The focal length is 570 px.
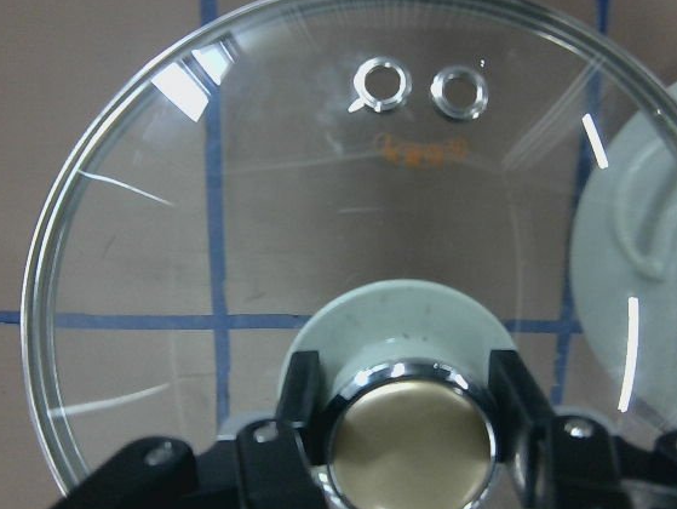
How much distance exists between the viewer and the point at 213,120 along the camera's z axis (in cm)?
34.9

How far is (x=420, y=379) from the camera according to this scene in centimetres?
12.4

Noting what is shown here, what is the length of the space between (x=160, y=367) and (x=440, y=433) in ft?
1.002

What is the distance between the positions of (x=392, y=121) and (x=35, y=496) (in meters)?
0.362

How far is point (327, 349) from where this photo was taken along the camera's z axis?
0.147 metres

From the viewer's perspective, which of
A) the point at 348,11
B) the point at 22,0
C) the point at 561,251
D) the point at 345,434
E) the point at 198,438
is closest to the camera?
the point at 345,434

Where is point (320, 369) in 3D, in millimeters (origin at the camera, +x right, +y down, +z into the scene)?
(-5, 29, 145)

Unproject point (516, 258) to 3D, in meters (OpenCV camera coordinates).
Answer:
(0.121, 0.003, 0.381)

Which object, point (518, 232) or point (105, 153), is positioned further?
point (518, 232)

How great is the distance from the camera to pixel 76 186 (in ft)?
0.607

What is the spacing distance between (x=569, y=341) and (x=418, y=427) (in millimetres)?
309

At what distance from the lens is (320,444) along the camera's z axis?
0.108 meters

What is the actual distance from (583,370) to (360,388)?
329 millimetres

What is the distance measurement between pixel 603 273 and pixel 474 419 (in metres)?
0.253

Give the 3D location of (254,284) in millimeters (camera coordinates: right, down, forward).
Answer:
(-55, 20, 381)

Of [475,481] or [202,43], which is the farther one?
[202,43]

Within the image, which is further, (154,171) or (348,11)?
(154,171)

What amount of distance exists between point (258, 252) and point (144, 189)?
0.265ft

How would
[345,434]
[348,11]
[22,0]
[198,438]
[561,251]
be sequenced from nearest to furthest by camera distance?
[345,434] < [348,11] < [22,0] < [561,251] < [198,438]

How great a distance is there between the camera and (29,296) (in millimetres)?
186

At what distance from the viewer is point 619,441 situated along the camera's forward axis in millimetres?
104

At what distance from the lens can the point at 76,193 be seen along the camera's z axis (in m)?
0.186

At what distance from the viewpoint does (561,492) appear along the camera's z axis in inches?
3.29
